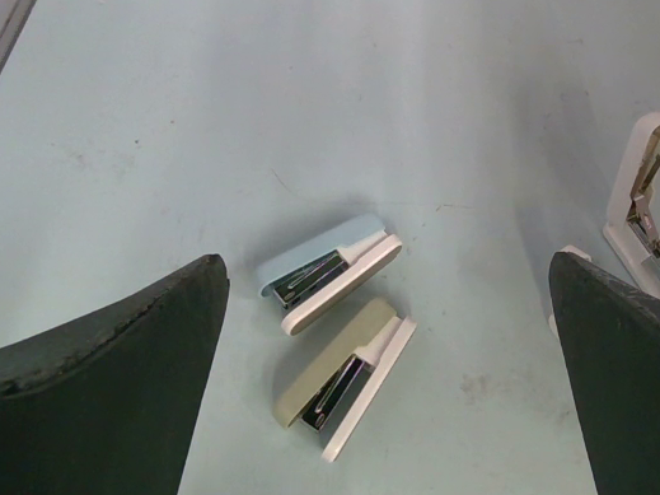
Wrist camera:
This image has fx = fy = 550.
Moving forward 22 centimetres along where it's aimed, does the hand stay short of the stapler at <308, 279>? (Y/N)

N.

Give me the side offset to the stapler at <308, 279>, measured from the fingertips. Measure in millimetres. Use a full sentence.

The horizontal offset in the image from the tool tip to the stapler at <308, 279> is 58 millimetres left.

